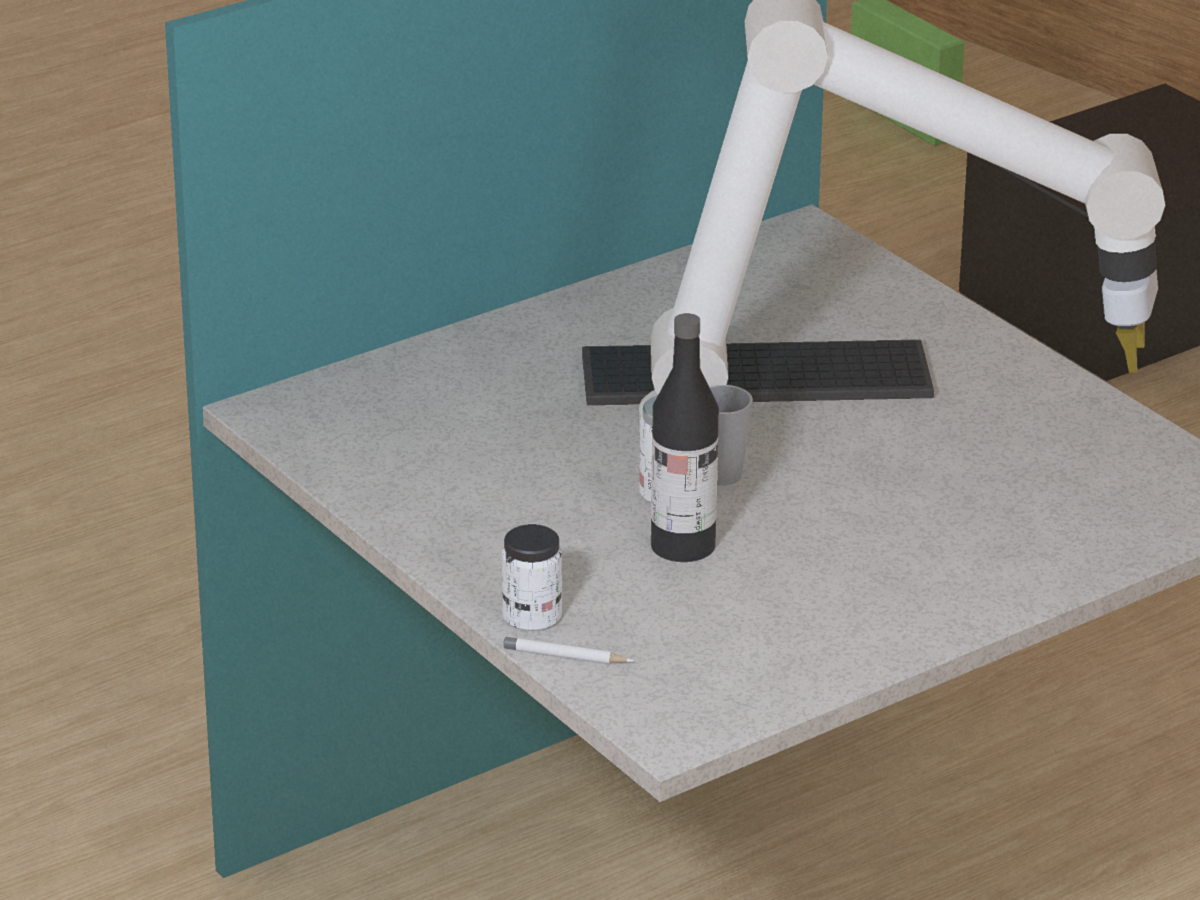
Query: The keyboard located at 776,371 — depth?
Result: Approximately 15.4 feet.
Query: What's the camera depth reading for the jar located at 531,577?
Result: Depth: 13.7 feet.
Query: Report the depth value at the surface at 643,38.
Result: I'd say 15.8 feet.
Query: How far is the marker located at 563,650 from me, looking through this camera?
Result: Somewhere near 13.7 feet.
